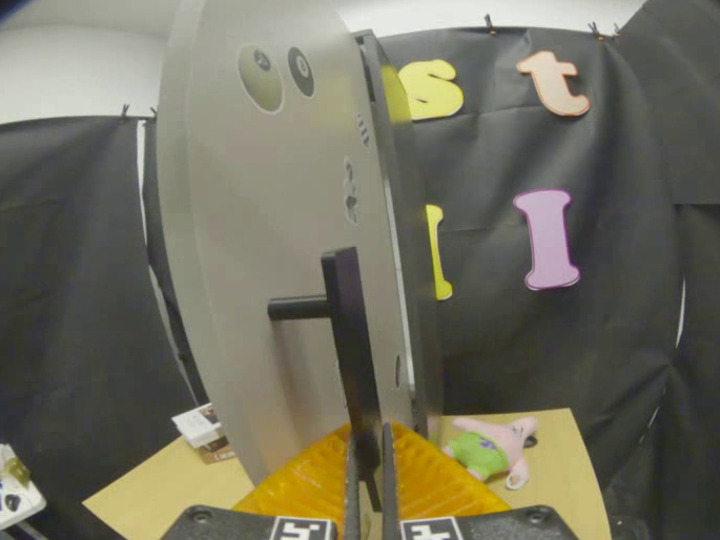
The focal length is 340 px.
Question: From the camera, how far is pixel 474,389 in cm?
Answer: 95.5 centimeters

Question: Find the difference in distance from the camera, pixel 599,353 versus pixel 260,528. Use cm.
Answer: 76.1 centimeters

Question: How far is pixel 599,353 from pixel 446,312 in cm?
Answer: 50.4 centimeters

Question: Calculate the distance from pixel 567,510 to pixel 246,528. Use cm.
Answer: 69.9 centimeters

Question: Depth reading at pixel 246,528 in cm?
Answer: 5.5 centimeters

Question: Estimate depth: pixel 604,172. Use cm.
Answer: 74.6 centimeters

